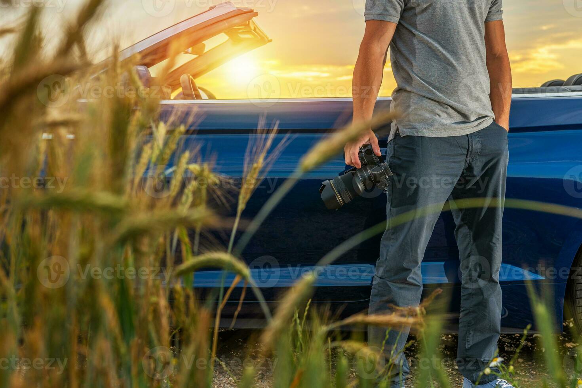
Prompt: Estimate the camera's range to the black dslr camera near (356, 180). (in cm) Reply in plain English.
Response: The black dslr camera near (356, 180) lies at roughly 225.2 cm from the camera.

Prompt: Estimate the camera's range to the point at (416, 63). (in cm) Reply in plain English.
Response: The point at (416, 63) lies at roughly 227.2 cm from the camera.

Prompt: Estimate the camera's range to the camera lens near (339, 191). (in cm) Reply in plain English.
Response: The camera lens near (339, 191) lies at roughly 227.7 cm from the camera.

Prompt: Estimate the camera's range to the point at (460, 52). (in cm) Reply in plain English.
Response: The point at (460, 52) lies at roughly 227.2 cm from the camera.

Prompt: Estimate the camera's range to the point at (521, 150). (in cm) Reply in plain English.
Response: The point at (521, 150) lies at roughly 256.3 cm from the camera.

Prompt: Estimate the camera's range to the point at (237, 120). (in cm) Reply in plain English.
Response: The point at (237, 120) lies at roughly 262.2 cm from the camera.

